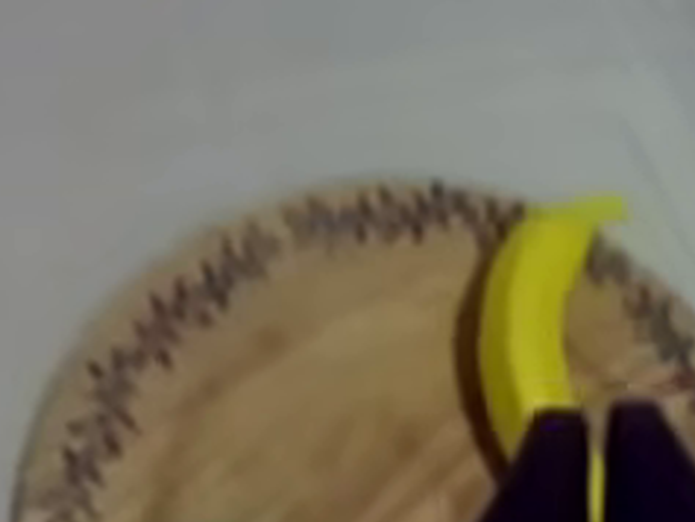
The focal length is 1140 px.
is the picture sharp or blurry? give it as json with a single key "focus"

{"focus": "blurry"}

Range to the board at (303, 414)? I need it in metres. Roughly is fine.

About 0.46 m.

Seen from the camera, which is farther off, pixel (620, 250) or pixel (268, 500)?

Pixel (620, 250).

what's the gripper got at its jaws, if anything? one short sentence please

the jaws are at the lower end of what looks like a yellow banana.

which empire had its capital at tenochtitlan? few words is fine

the aztec empire

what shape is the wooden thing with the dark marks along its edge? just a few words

round, like a disc

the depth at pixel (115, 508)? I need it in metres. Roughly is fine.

About 0.43 m.

